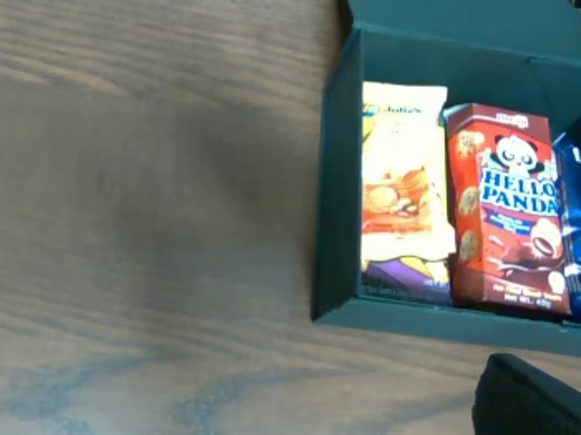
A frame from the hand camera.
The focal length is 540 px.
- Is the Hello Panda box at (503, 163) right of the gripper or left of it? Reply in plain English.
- The lateral correction needed for the Hello Panda box at (503, 163) is to the right.
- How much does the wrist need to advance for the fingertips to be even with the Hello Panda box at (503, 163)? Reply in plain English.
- The gripper's remaining advance to be level with the Hello Panda box at (503, 163) is 259 mm.
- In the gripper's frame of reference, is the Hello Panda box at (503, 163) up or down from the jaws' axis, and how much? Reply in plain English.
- For the arm to point straight at the Hello Panda box at (503, 163), its up/down shift in the gripper's own frame is 69 mm down.
